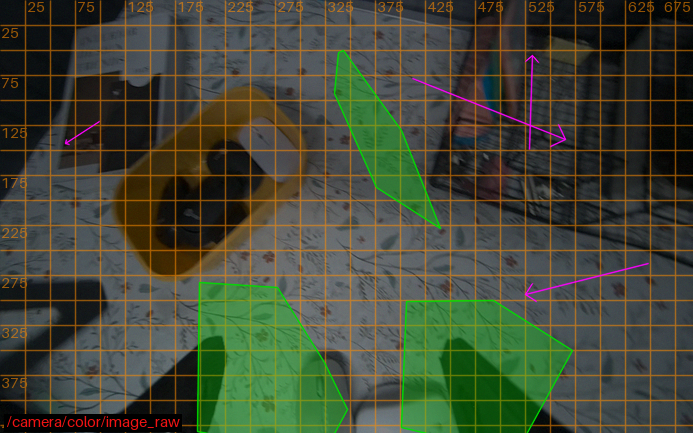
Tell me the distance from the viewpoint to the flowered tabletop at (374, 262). 13.3 inches
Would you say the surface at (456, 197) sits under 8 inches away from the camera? no
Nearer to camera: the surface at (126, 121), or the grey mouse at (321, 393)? the grey mouse at (321, 393)
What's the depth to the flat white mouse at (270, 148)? 14.3 inches
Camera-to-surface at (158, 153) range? 12.5 inches
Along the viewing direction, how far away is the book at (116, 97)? 15.0 inches
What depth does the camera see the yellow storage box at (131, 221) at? 12.7 inches
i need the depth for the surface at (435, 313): 12.5 inches
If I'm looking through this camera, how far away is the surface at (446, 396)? 11.7 inches
